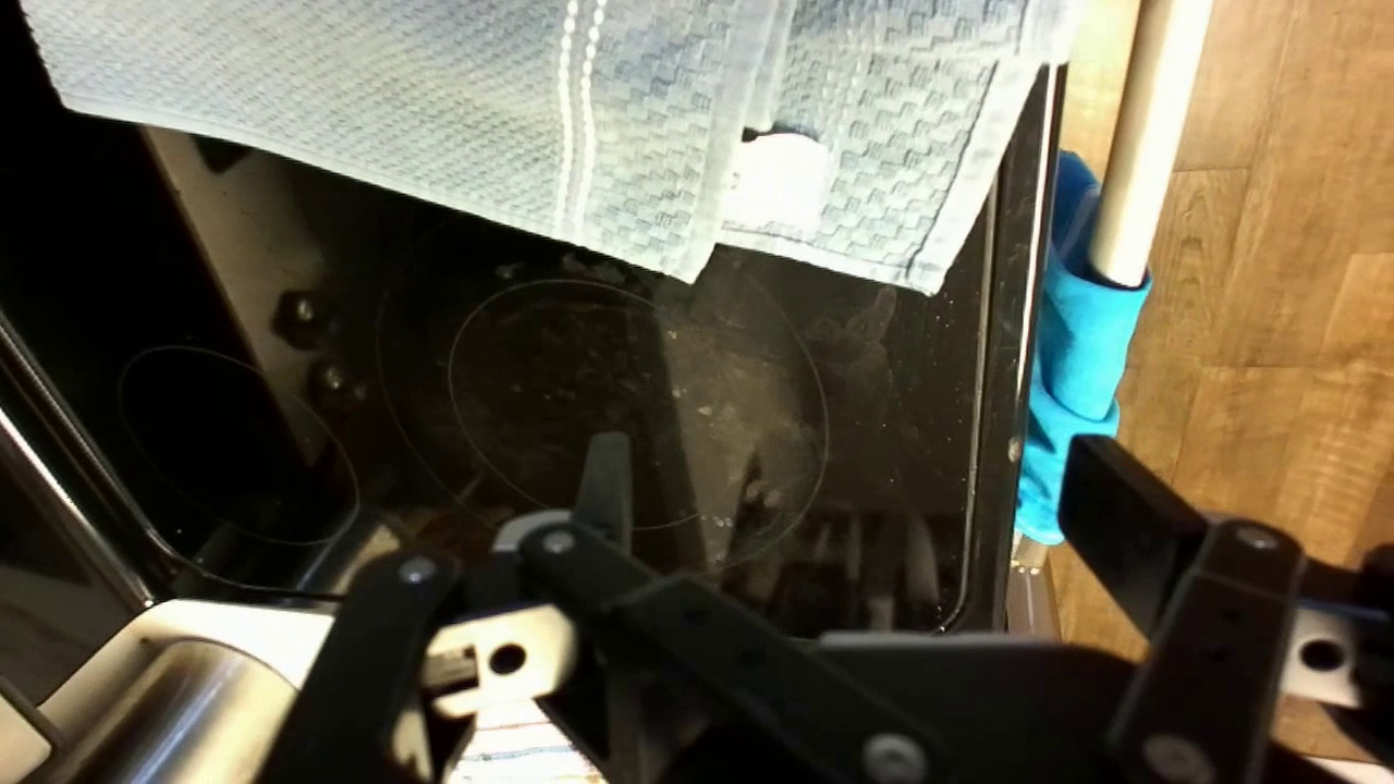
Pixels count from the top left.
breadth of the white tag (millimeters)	35
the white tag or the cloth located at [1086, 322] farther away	cloth
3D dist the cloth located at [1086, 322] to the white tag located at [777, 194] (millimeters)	179
